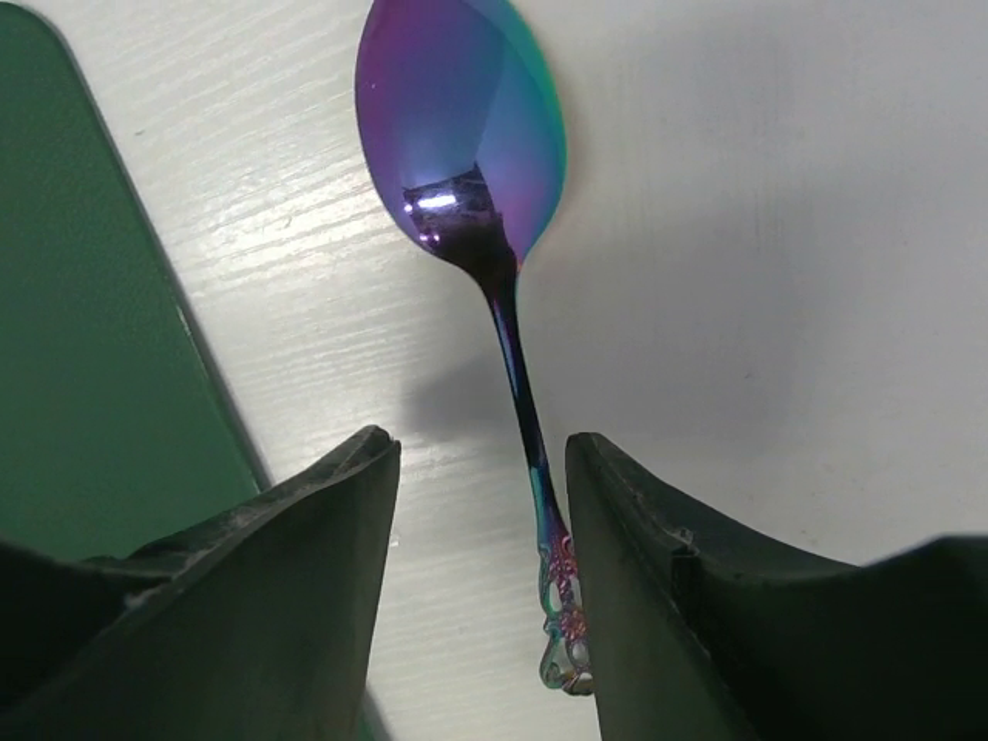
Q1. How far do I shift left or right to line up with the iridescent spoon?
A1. left 0.004 m

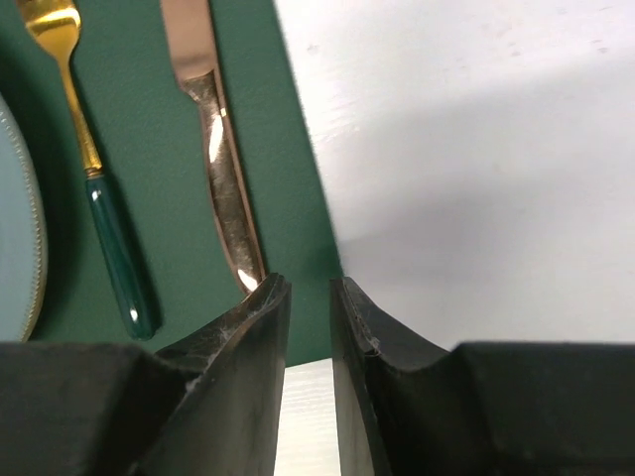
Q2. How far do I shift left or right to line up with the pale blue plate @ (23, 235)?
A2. left 0.128 m

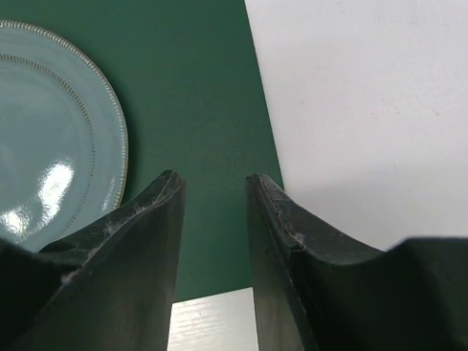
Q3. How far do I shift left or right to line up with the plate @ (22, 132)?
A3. left 0.155 m

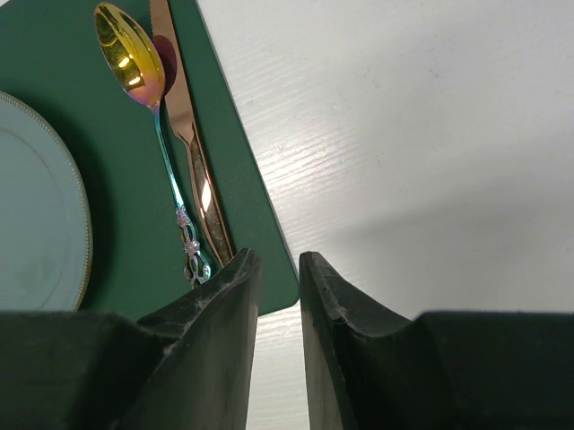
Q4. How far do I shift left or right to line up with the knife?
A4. left 0.072 m

